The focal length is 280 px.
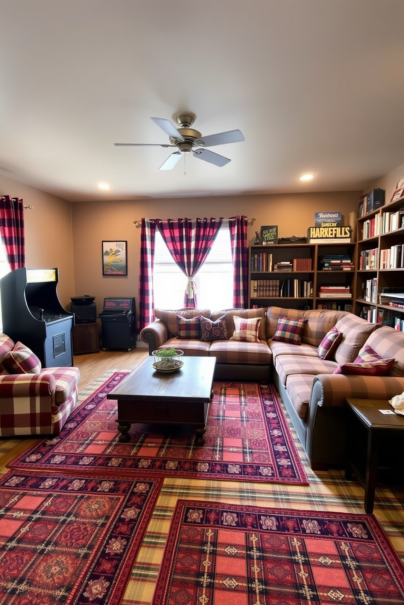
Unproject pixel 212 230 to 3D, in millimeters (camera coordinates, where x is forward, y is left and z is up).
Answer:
(4598, -179, 1192)

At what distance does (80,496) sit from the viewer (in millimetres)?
1698

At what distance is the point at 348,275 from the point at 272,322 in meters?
1.59

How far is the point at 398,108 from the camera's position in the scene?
2.12m

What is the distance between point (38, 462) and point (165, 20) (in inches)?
111

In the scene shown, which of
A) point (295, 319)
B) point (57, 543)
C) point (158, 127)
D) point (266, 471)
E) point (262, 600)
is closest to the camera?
point (262, 600)

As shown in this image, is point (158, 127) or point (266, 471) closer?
point (266, 471)

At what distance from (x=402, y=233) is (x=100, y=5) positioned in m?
3.23

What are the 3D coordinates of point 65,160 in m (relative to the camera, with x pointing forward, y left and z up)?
(3.06, 1.51, 1.57)

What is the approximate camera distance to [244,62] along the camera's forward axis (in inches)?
64.5

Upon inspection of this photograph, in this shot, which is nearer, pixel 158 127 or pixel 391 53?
pixel 391 53

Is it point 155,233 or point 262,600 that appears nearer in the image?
point 262,600

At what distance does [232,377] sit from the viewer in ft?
11.3

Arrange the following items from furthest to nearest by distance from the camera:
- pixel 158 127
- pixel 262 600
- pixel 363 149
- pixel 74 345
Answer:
pixel 74 345
pixel 363 149
pixel 158 127
pixel 262 600

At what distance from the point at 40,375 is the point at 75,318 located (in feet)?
8.26

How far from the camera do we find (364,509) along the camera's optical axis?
5.24 feet

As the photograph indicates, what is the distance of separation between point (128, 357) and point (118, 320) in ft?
2.18

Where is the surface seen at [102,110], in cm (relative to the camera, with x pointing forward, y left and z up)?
(212, 77, 147)

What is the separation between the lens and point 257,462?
2.01 metres

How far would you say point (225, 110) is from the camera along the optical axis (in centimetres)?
213

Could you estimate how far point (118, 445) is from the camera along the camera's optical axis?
2209 millimetres

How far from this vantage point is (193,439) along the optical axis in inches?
90.0

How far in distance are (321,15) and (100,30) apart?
1.10 metres
